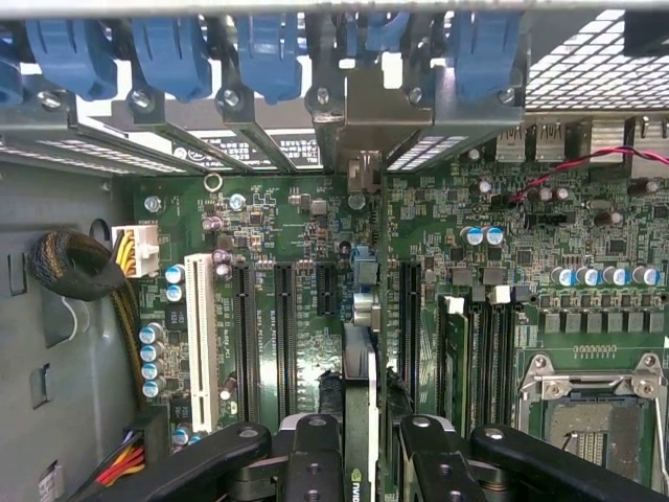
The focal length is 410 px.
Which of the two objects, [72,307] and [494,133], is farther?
[72,307]

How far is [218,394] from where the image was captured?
0.673ft

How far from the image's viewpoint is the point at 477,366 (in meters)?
0.207

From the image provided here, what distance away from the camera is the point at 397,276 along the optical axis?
20.3cm

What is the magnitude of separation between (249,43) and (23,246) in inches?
4.62

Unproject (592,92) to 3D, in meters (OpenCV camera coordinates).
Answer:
(0.088, -0.056, 0.139)

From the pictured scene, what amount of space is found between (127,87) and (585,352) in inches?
8.89

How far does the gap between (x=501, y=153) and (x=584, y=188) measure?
0.052m

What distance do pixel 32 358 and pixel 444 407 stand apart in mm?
179

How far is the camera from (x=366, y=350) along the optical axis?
0.139 m

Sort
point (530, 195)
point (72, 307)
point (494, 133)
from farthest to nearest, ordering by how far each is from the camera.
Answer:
point (530, 195)
point (72, 307)
point (494, 133)

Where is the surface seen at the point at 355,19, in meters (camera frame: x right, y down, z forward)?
(0.004, -0.047, 0.082)

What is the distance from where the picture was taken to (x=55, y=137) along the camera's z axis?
101mm

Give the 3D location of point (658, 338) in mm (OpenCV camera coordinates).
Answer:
(164, 42, 206)

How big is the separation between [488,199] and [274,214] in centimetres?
10.4

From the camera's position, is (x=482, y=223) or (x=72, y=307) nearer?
(x=72, y=307)

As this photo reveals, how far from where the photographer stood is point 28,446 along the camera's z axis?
143mm

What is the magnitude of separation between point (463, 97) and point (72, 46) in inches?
3.10

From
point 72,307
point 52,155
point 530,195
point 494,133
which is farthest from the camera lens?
point 530,195

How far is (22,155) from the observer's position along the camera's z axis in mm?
126

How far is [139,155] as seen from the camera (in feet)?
0.451

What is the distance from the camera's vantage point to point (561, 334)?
20.6 cm

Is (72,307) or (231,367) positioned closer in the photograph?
(72,307)
